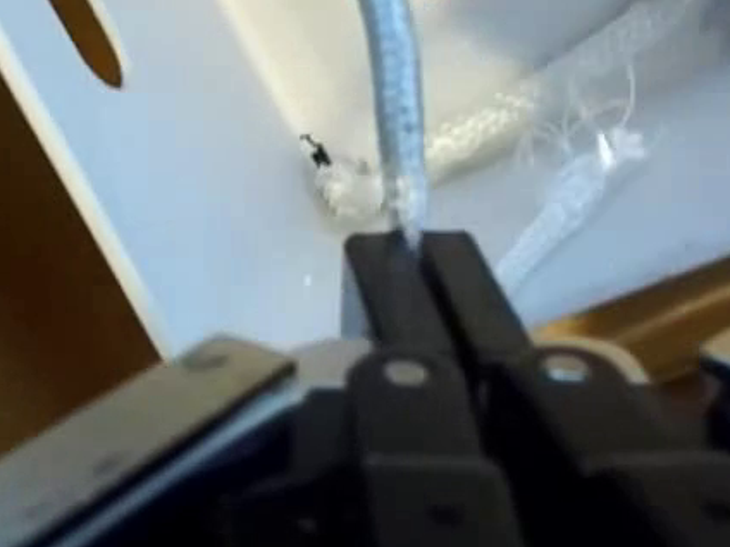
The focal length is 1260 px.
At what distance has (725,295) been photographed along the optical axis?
0.444 meters

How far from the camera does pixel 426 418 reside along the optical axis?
0.121 metres

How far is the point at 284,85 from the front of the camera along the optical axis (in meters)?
0.443

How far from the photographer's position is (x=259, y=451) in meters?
0.121

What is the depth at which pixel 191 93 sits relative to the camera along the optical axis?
0.385 meters

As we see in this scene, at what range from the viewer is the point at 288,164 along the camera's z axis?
0.426 meters
